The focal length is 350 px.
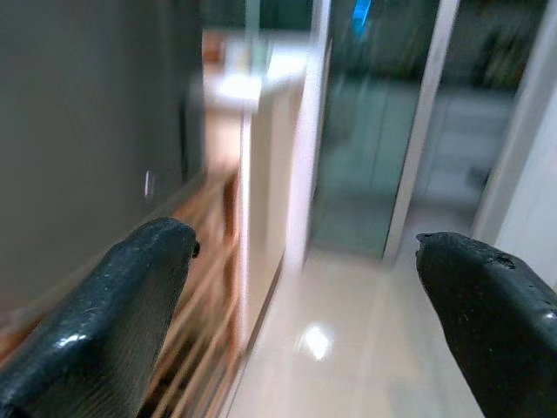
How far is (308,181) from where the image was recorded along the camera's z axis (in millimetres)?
1258

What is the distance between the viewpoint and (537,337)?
0.060 m

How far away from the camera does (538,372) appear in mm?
61

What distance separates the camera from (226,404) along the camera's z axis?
89.7 cm

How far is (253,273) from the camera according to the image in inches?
37.04

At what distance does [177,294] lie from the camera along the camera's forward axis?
91 mm

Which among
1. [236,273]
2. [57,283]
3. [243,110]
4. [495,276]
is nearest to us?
[495,276]

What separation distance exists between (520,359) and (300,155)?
1.177 m

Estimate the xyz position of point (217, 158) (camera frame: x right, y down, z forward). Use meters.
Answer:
(-0.127, -0.097, 0.751)

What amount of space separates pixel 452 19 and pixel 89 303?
1.393 m

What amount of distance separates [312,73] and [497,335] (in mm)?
1146

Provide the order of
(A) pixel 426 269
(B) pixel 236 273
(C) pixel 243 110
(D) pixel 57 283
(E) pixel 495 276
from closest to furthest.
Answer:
(E) pixel 495 276 < (A) pixel 426 269 < (D) pixel 57 283 < (C) pixel 243 110 < (B) pixel 236 273

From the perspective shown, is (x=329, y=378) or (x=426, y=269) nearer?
(x=426, y=269)

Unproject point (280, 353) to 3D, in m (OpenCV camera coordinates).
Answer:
(0.011, 0.439, 1.037)

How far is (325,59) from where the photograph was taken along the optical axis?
1221mm

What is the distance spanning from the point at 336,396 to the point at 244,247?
46.3 cm

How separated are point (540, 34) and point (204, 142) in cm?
114.1

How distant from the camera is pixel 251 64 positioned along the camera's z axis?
1.037 m

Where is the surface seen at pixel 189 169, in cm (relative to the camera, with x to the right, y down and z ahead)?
(-14.7, -5.8, 59.4)

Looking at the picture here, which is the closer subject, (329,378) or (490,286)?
(490,286)

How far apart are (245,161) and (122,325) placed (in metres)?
0.705

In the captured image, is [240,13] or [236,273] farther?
[240,13]

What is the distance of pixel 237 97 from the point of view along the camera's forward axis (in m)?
0.680
